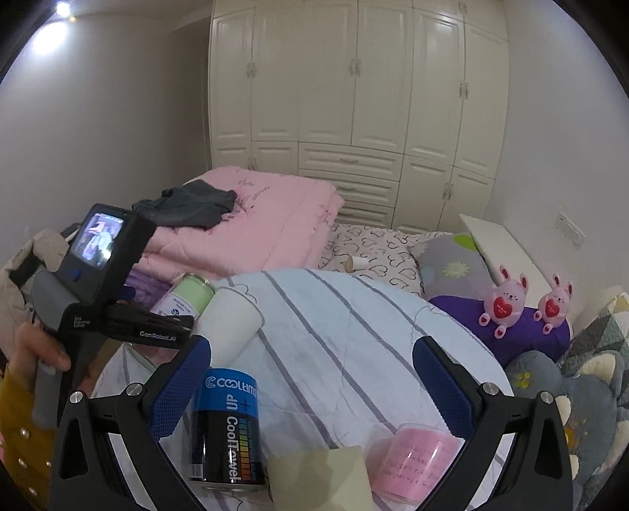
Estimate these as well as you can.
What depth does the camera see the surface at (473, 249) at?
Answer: That's 1.009 m.
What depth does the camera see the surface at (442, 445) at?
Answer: That's 0.134 m.
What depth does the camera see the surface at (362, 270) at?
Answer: That's 1.110 m.
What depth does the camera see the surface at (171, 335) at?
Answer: That's 0.180 m.
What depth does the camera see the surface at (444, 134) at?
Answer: That's 1.336 m.
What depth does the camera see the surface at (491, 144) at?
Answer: That's 1.246 m.
